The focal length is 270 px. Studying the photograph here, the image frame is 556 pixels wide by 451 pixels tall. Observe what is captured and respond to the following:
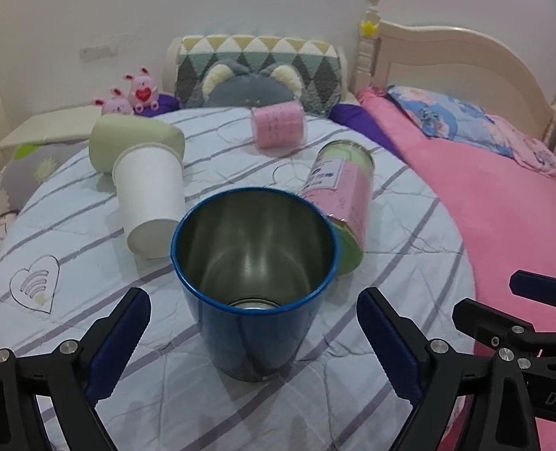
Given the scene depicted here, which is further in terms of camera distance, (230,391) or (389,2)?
(389,2)

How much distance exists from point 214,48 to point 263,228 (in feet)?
3.417

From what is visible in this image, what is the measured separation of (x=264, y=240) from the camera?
0.138 meters

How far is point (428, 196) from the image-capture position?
12.60 inches

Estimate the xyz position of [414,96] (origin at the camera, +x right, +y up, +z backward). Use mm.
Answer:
(604, 544, -971)

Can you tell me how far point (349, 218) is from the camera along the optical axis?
18.6cm

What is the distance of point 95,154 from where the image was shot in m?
0.251

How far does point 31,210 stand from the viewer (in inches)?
8.99

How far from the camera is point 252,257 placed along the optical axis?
0.144 meters

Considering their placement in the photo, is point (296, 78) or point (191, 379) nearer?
point (191, 379)

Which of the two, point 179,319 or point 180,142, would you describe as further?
point 180,142

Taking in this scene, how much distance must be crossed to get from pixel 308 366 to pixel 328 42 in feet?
4.056

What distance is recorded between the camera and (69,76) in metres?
0.963

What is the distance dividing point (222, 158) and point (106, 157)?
0.146m

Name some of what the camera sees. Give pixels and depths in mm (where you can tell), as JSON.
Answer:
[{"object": "blue metal cup", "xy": [255, 276], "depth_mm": 151}, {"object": "pink blanket", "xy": [499, 211]}, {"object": "white paper cup", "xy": [151, 202], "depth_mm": 189}, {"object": "small pink cup", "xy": [278, 127], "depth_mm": 337}, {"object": "round striped cushion", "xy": [214, 416], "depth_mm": 133}, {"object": "green cup", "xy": [135, 139]}]

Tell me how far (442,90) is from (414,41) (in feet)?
1.024

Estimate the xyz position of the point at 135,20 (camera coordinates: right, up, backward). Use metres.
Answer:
(-0.624, 0.932, -0.837)

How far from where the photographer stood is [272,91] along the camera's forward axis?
84.4 centimetres
